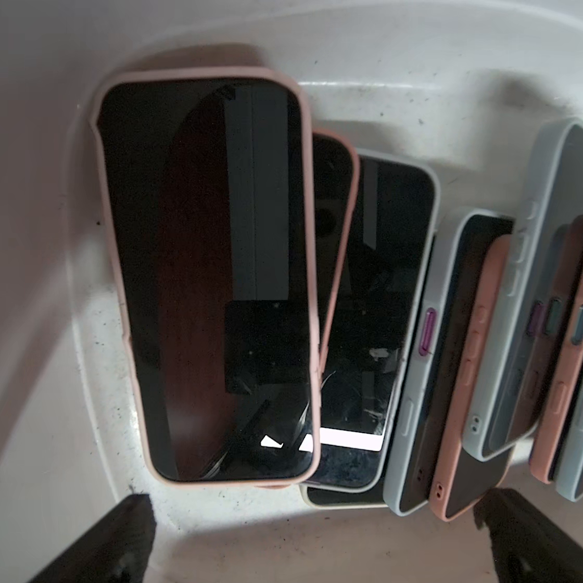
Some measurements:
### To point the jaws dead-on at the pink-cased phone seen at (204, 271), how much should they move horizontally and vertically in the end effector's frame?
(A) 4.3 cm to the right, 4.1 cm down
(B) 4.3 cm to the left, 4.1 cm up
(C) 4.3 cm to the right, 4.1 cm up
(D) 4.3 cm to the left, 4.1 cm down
(B)

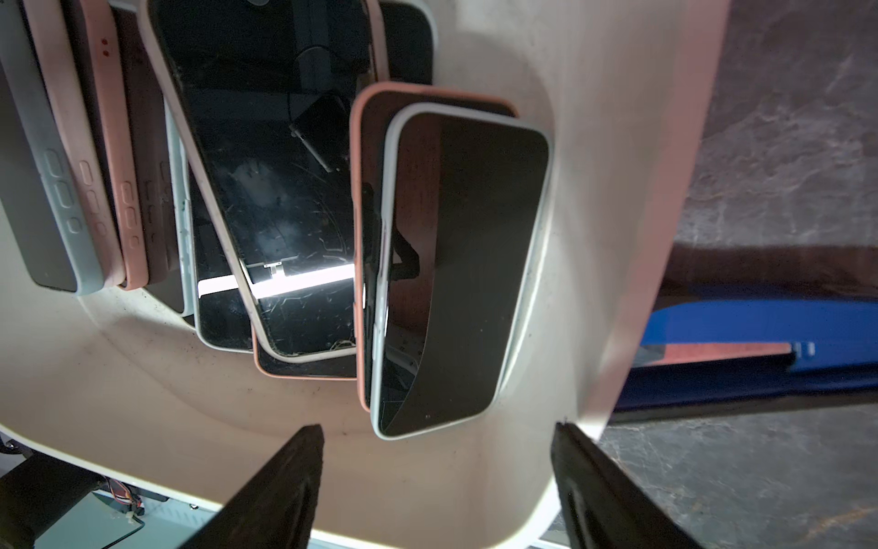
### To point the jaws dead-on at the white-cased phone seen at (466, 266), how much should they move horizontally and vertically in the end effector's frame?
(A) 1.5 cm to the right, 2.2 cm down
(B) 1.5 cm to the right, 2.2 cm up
(B)

